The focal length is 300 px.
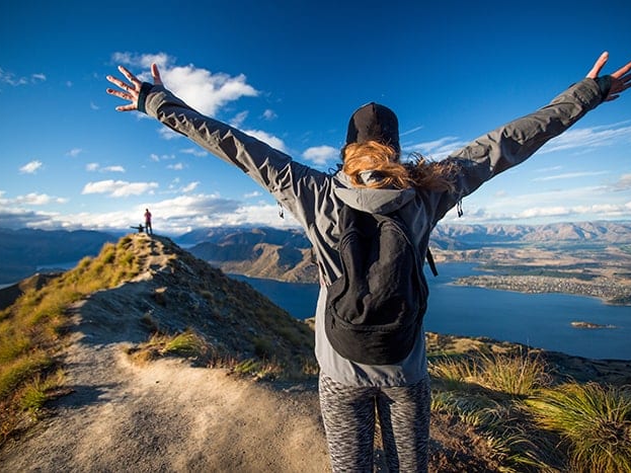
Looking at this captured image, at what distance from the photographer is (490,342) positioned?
45.0m

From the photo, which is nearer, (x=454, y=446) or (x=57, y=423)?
(x=454, y=446)

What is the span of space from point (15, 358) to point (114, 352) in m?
2.03

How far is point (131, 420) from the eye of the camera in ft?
15.0

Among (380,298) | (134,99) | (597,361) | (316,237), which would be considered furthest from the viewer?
(597,361)

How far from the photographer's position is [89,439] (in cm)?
418

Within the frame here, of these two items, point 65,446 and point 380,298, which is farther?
point 65,446

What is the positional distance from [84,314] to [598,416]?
1231 cm

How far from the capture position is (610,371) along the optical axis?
31.7 m

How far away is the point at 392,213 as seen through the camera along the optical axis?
1426mm

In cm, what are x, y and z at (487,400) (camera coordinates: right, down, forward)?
(286, 272, 498)

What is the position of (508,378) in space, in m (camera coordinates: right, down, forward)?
(3.58, 2.62, 5.55)

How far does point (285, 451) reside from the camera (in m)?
3.76

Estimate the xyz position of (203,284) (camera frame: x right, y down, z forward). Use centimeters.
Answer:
(-697, 296, 1860)

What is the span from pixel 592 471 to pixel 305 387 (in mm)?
3838

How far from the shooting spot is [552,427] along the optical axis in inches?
161

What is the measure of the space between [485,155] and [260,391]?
16.2ft

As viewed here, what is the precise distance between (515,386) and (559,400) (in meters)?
1.05

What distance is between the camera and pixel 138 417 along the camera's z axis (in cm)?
465

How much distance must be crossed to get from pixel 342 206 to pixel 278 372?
535cm

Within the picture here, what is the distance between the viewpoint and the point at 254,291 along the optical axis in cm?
2552

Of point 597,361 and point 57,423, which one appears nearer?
point 57,423

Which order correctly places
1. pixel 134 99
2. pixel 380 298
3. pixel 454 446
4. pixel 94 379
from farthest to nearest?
pixel 94 379 > pixel 454 446 > pixel 134 99 > pixel 380 298
